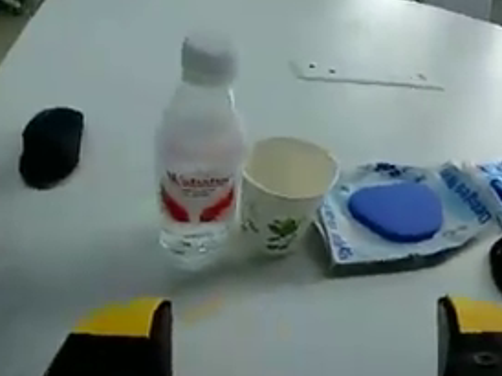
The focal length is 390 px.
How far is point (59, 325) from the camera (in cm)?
20.2
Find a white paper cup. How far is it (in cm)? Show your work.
Location: (288, 176)
Endpoints: (259, 251), (303, 140)
Size in the image = √((303 − 259)² + (251 − 140)²) = 119 px
Actual size ≈ 9.5 cm
Depth = focal length × actual size / size in the image = 390 × 9.5 / 119 = 31.1 cm
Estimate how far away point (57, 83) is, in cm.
41.4
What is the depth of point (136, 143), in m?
0.37
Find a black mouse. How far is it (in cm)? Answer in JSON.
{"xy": [52, 136], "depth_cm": 29.5}
